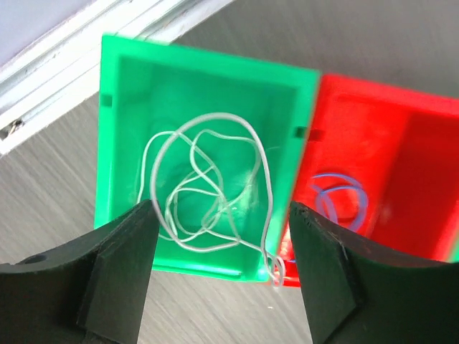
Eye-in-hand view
1. Suppose the picture is shown in a mirror. Does the red plastic bin at pixel (386,136) then appear on the left?
Yes.
2. Cropping away the half of the image with the part of the red plastic bin at pixel (386,136), which half would be kept, left or right?
Left.
